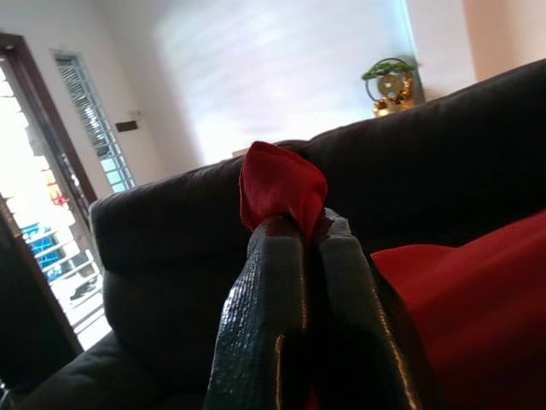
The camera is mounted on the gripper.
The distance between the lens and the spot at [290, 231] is 7.6 centimetres.
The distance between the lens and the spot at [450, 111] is 59.0 centimetres.
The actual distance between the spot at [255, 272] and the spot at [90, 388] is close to 95.3 centimetres.
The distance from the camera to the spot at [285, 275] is 6.2 centimetres.
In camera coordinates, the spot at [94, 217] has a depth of 92.3 centimetres.
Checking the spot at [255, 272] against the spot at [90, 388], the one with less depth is the spot at [255, 272].
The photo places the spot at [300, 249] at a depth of 6.8 centimetres.
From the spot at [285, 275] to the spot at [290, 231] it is 1.6 centimetres.
